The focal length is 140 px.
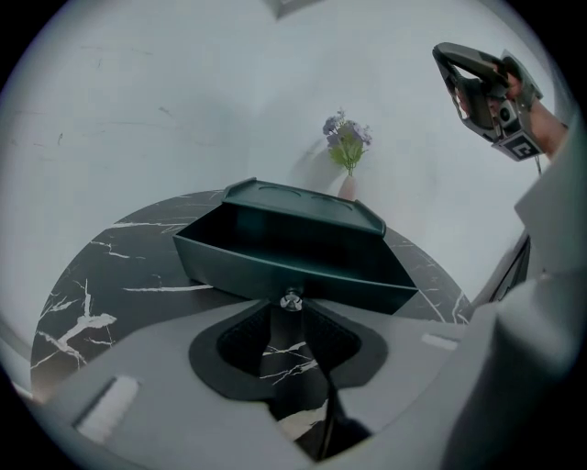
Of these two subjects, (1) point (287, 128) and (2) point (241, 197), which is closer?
(2) point (241, 197)

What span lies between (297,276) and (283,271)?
11 mm

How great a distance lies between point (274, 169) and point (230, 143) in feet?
0.699

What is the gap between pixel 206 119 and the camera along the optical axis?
0.322m

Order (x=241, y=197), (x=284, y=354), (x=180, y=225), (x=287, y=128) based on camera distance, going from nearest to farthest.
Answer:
(x=284, y=354) < (x=241, y=197) < (x=180, y=225) < (x=287, y=128)

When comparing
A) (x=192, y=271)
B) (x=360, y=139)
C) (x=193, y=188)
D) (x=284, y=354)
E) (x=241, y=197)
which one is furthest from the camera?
(x=193, y=188)

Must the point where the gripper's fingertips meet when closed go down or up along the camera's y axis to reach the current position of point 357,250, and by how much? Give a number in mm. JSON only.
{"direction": "up", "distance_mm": 26}

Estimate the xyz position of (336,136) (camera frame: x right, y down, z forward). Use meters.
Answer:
(0.135, -0.304, 0.372)

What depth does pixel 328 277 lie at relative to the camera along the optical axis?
0.111 metres

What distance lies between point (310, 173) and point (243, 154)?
316mm

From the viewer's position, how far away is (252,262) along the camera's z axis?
99 mm

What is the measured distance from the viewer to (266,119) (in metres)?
0.490

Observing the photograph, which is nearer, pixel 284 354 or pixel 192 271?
pixel 284 354

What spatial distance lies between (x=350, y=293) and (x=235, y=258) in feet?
0.344

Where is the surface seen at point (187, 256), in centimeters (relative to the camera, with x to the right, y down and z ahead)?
(-9.7, 2.2, 10.8)

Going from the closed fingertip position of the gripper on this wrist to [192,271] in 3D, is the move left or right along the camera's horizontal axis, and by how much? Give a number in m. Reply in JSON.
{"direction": "left", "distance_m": 0.110}

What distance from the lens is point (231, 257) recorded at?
100mm

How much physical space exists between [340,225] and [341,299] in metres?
0.099

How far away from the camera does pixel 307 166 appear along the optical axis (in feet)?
1.741

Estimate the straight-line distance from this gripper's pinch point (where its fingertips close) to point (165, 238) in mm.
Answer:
232

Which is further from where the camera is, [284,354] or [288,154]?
[288,154]

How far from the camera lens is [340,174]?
505 mm

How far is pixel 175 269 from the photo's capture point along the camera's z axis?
0.136 meters

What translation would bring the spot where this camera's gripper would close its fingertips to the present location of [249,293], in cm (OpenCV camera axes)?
(-4.9, 0.3, 1.0)

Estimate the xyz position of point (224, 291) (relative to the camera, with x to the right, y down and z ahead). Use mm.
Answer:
(-72, 61, 129)

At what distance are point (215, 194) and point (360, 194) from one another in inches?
21.39

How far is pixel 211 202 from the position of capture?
0.353 meters
